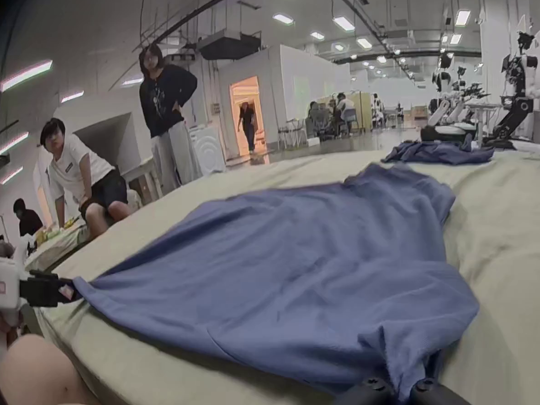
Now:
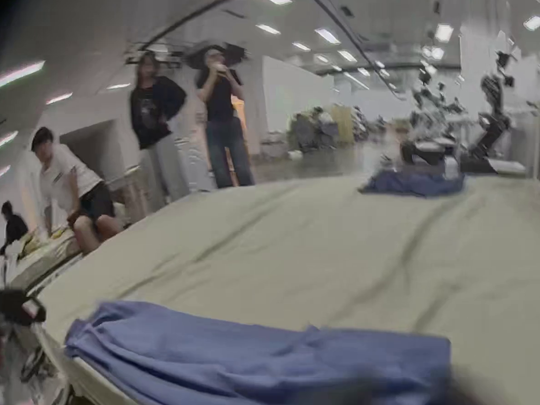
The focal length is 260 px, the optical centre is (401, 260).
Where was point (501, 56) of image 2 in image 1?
[523, 37]
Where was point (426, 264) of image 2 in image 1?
[463, 223]
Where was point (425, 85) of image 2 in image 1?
[444, 68]
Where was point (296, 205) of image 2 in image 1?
[314, 175]
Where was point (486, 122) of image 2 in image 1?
[509, 103]
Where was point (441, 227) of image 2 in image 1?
[474, 190]
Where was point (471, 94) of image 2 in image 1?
[491, 79]
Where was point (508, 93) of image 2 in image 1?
[532, 75]
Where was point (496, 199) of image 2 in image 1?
[529, 169]
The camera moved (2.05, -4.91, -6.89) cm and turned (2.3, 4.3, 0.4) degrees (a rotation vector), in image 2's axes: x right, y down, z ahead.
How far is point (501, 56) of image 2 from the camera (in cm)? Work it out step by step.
Match in image 1: (523, 37)
Lens distortion: too large to triangulate
Depth by eye ≈ 202.0 cm
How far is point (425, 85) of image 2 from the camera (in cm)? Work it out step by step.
Match in image 1: (444, 68)
Lens distortion: too large to triangulate
Depth by eye ≈ 359.0 cm
